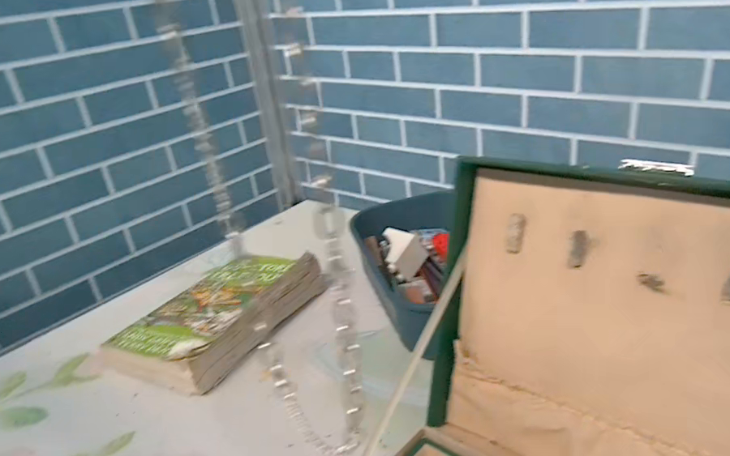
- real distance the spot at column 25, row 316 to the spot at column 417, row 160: 21 in
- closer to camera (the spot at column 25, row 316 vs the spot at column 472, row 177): the spot at column 472, row 177
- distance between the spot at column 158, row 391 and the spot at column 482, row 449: 13 in
